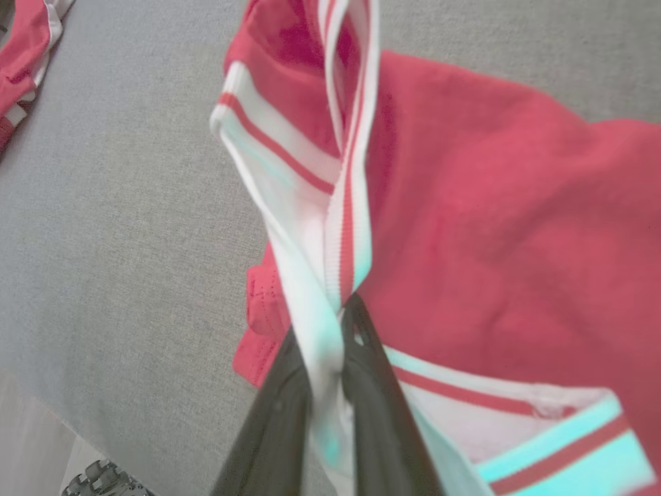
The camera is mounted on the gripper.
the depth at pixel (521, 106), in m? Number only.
0.153
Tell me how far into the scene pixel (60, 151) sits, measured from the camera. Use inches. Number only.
12.4
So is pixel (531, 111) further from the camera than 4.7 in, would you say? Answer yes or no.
yes
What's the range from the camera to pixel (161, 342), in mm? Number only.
216
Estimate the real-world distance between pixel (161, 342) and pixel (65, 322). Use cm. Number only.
11.8
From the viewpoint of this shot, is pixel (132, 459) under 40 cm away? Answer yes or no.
yes
